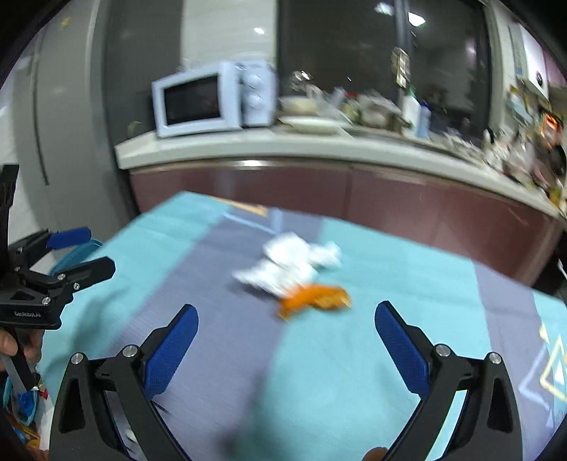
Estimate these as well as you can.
Input: Is it more than 160 centimetres from the camera to pixel 406,94? Return a boolean.
Output: False
Input: Less than 20 centimetres between the lens and pixel 192,248? Return a boolean.
Output: False
Input: Estimate the camera's range to pixel 395,389. Use cm. Round it.
Output: Depth: 14 centimetres.
Input: whats closer to the camera pixel 456,344 or pixel 209,171
Output: Pixel 456,344, by the look of it.
Input: Camera distance of pixel 172,114 in cm? Round it.
Output: Pixel 172,114 sits about 63 centimetres away.
